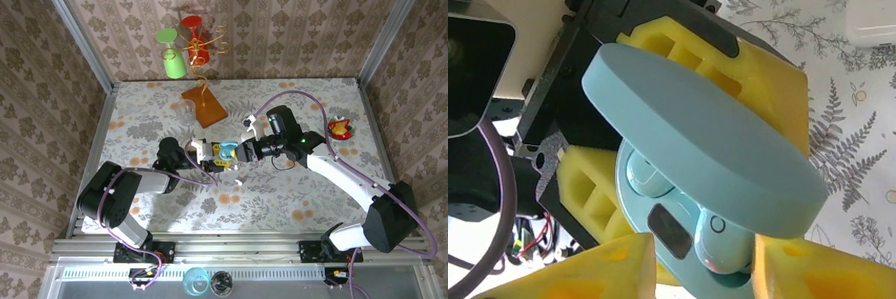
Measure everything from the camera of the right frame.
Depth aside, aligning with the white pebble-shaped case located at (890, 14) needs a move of 13.1 centimetres to the right and 0.3 centimetres up.
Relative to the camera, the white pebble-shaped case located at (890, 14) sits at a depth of 28.2 centimetres.
